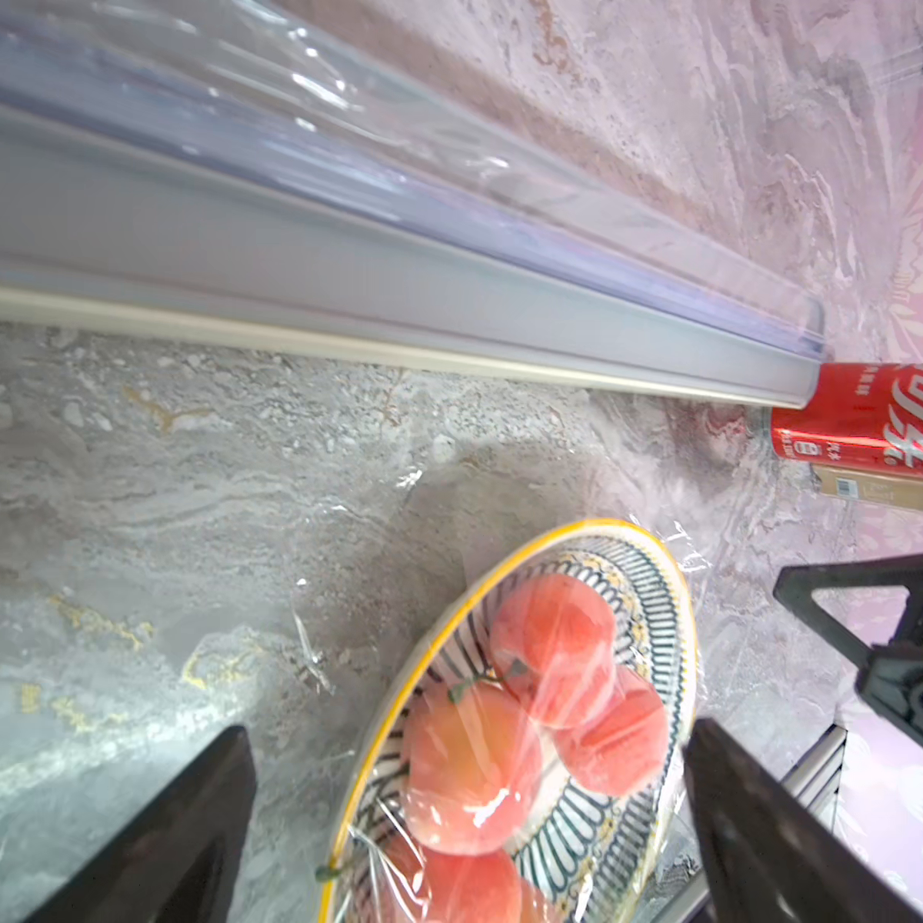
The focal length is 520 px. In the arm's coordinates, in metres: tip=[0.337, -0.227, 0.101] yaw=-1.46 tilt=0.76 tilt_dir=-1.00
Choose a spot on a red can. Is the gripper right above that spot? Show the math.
Red can: at (885, 418)
Going straight down, the gripper lands at: (289, 591)
Offset right in the picture: about 0.335 m
Offset up in the picture: about 0.035 m
Picture right, in the arm's axes = (cos(yaw), sin(yaw)) = (cos(-1.46), sin(-1.46)) = (0.111, -0.994)
Picture up, in the arm's axes = (-sin(yaw), cos(yaw)) = (0.994, 0.111)
Move = offset right * picture right + offset up * picture up = 0.335 * (0.111, -0.994) + 0.035 * (0.994, 0.111) = (0.072, -0.329) m
Target = tip + move = (0.337, -0.227) + (0.072, -0.329) = (0.409, -0.556) m
Length of the move = sqrt(0.072^2 + (-0.329)^2) = 0.337 m
Lined up (within 0.02 m)? 0.337 >= 0.02, so no
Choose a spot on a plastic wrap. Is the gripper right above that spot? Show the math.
Plastic wrap: at (515, 790)
Going straight down, the gripper lands at: (289, 591)
Offset right in the picture: about 0.046 m
Offset up in the picture: about -0.055 m
Picture right, in the arm's axes = (cos(yaw), sin(yaw)) = (cos(-1.46), sin(-1.46)) = (0.111, -0.994)
Picture up, in the arm's axes = (-sin(yaw), cos(yaw)) = (0.994, 0.111)
Move = offset right * picture right + offset up * picture up = 0.046 * (0.111, -0.994) + (-0.055) * (0.994, 0.111) = (-0.050, -0.052) m
Target = tip + move = (0.337, -0.227) + (-0.050, -0.052) = (0.287, -0.279) m
Length of the move = sqrt((-0.050)^2 + (-0.052)^2) = 0.072 m
Lined up (within 0.02 m)? 0.072 >= 0.02, so no
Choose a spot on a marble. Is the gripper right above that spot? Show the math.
Marble: at (85, 549)
Going straight down, the gripper lands at: (289, 591)
Offset right in the picture: about -0.049 m
Offset up in the picture: about 0.024 m
Picture right, in the arm's axes = (cos(yaw), sin(yaw)) = (cos(-1.46), sin(-1.46)) = (0.111, -0.994)
Picture up, in the arm's axes = (-sin(yaw), cos(yaw)) = (0.994, 0.111)
Move = offset right * picture right + offset up * picture up = -0.049 * (0.111, -0.994) + 0.024 * (0.994, 0.111) = (0.018, 0.051) m
Target = tip + move = (0.337, -0.227) + (0.018, 0.051) = (0.355, -0.176) m
Length of the move = sqrt(0.018^2 + 0.051^2) = 0.054 m
Lined up (within 0.02 m)? 0.054 >= 0.02, so no
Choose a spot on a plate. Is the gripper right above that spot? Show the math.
Plate: at (588, 844)
Going straight down, the gripper lands at: (289, 591)
Offset right in the picture: about 0.137 m
Offset up in the picture: about -0.159 m
Picture right, in the arm's axes = (cos(yaw), sin(yaw)) = (cos(-1.46), sin(-1.46)) = (0.111, -0.994)
Picture up, in the arm's axes = (-sin(yaw), cos(yaw)) = (0.994, 0.111)
Move = offset right * picture right + offset up * picture up = 0.137 * (0.111, -0.994) + (-0.159) * (0.994, 0.111) = (-0.143, -0.154) m
Target = tip + move = (0.337, -0.227) + (-0.143, -0.154) = (0.194, -0.381) m
Length of the move = sqrt((-0.143)^2 + (-0.154)^2) = 0.210 m
Lined up (within 0.02 m)? 0.210 >= 0.02, so no
